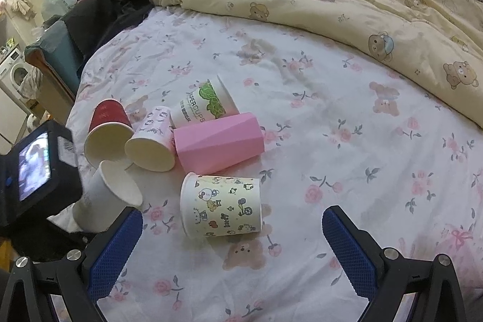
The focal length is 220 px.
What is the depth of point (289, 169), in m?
0.255
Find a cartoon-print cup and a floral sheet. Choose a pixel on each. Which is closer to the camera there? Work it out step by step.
Cartoon-print cup: at (216, 205), depth ≈ 18.9 cm
Floral sheet: at (354, 136), depth ≈ 25.0 cm
Depths: 18.9 < 25.0
Closer: cartoon-print cup
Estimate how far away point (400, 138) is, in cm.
22.1
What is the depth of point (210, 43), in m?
0.468
